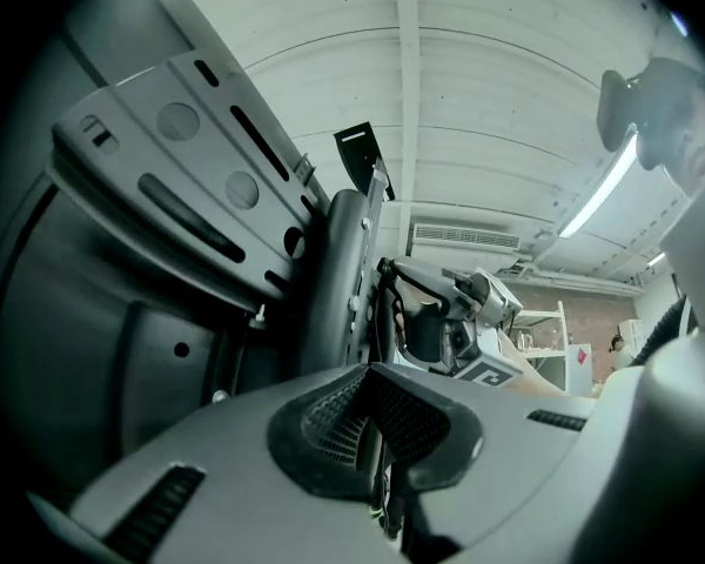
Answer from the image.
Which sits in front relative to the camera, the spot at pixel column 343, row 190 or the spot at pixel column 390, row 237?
the spot at pixel column 343, row 190
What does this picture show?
It is a fisheye view from a robot's wrist or gripper, looking up past a slotted metal bracket and a dark cylinder toward a pale ceiling, with robotic equipment, white shelving and part of a person in a headset-like device in a workshop-like room.
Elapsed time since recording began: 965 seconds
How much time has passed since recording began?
965 seconds
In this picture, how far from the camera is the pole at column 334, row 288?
0.15 m
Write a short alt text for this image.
Wide-angle view of a slotted metal bracket and robotic equipment under a pale ceiling.
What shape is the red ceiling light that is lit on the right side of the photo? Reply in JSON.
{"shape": "long and straight", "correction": "the light is white, not red"}
